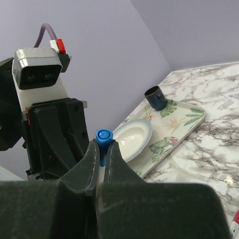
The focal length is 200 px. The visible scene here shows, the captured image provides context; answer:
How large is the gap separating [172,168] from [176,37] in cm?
59.2

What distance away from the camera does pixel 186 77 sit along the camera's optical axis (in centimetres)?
85.1

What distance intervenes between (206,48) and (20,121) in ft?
2.449

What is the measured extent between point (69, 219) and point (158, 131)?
63.3 centimetres

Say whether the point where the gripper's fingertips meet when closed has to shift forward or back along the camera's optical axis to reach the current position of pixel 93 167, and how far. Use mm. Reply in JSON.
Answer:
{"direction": "back", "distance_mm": 55}

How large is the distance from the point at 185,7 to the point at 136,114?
17.19 inches

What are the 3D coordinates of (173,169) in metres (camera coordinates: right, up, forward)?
(0.142, -0.129, 0.512)

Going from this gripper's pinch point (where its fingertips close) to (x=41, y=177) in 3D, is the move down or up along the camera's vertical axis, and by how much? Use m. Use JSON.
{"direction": "down", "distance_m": 0.051}

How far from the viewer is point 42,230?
0.030m

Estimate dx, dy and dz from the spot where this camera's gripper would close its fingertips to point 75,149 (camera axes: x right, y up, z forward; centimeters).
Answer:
(-3.9, -1.3, 6.9)

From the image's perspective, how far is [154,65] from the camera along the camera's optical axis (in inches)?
38.29

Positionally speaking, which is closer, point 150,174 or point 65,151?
point 65,151

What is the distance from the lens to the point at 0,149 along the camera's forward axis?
31.2cm

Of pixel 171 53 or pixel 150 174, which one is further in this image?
pixel 171 53

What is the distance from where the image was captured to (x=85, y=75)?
0.824 metres

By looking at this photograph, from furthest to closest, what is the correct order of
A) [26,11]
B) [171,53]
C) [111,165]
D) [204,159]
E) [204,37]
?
[171,53] → [204,37] → [26,11] → [204,159] → [111,165]

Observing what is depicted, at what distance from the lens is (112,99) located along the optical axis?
897 mm

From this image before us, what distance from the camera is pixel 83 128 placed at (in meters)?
0.227

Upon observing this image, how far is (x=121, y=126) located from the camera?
75.2 cm

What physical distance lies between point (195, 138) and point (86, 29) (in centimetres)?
60.3

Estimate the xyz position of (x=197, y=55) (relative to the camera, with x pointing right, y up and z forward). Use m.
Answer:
(0.331, 0.272, 0.837)

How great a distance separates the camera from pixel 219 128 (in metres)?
0.523

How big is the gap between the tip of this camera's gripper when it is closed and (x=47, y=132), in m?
0.083

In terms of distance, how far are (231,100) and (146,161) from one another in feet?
1.001

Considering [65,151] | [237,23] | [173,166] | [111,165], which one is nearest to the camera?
[111,165]

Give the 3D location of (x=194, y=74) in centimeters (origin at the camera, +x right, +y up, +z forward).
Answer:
(31.3, 19.2, 83.0)
